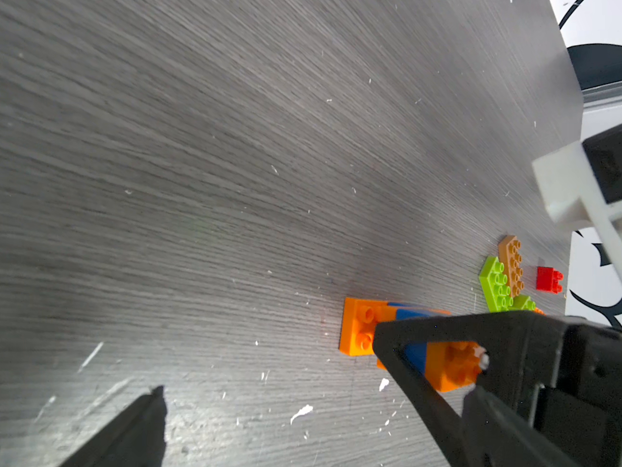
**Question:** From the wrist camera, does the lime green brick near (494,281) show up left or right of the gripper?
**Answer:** right

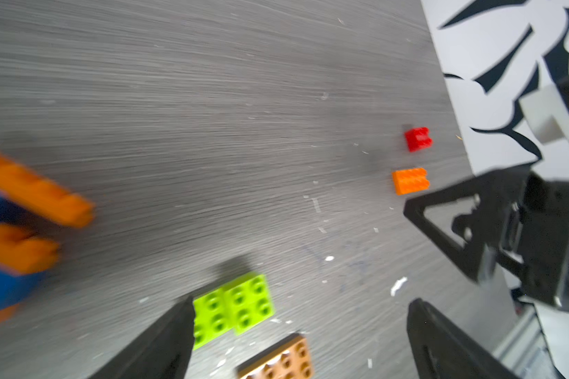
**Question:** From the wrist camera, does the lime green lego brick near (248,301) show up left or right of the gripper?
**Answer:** left

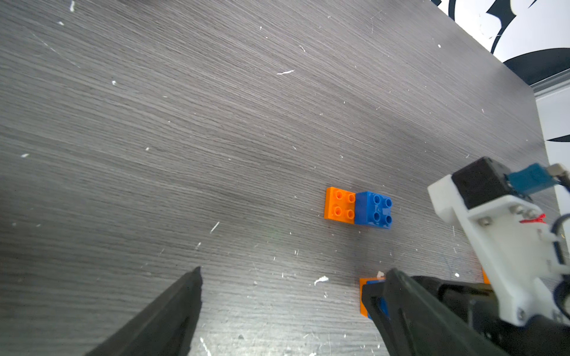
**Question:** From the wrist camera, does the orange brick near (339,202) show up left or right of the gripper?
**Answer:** right

